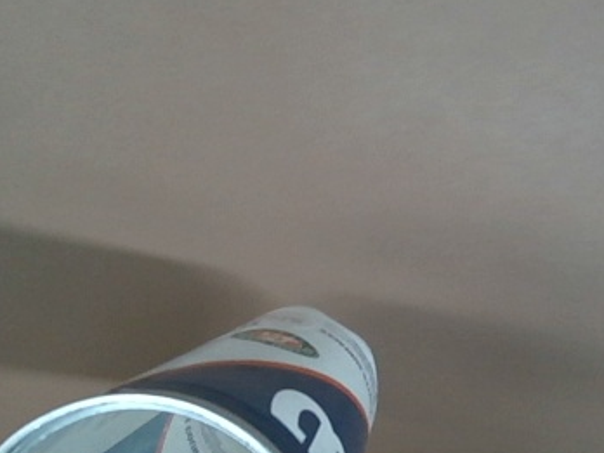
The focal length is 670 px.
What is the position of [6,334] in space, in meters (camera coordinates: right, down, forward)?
(-0.164, 0.061, 0.389)

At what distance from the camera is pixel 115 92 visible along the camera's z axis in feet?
1.222

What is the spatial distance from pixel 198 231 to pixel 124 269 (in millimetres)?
47

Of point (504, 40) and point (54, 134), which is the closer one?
point (54, 134)

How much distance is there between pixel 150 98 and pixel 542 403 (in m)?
0.325

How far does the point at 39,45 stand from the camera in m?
0.363

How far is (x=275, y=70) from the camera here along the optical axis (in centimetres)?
38.2

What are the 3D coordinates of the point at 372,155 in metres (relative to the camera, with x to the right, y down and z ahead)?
(0.042, -0.041, 0.399)

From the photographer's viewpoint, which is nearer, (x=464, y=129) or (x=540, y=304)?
(x=464, y=129)

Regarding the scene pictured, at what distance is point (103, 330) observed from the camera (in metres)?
0.397

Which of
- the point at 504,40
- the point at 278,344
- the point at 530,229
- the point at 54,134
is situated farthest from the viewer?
the point at 530,229

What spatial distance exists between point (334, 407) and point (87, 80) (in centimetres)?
25.4

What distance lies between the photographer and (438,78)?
1.299 ft

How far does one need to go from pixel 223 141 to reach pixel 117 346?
134 mm

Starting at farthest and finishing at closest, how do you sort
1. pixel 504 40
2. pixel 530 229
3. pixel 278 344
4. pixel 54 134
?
pixel 530 229 → pixel 504 40 → pixel 54 134 → pixel 278 344

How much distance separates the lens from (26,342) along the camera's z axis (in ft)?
1.287

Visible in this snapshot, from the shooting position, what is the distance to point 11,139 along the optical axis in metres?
0.370

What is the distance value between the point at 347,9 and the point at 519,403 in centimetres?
28.2

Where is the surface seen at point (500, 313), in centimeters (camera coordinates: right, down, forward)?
(13.2, 5.8, 43.4)

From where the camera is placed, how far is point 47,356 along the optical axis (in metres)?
0.396

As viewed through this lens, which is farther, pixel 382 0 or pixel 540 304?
pixel 540 304

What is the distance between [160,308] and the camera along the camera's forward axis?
399 mm

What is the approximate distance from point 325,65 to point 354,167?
0.060 m
